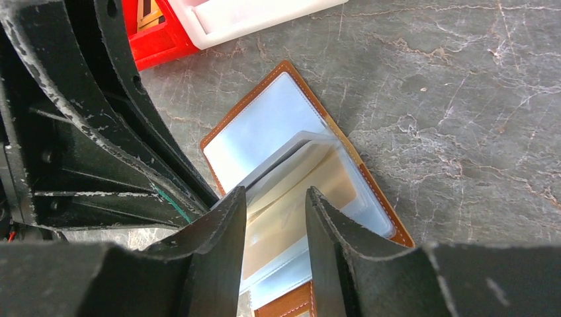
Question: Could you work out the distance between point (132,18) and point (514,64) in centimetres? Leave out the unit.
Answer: 31.9

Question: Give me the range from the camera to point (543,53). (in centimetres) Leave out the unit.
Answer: 14.3

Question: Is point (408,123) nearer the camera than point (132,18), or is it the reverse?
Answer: point (408,123)

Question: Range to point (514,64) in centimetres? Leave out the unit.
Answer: 14.8

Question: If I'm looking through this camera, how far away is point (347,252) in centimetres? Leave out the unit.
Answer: 6.6

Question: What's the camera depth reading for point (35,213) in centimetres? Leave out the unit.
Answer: 12.3

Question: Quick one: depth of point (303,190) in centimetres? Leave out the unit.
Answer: 15.4

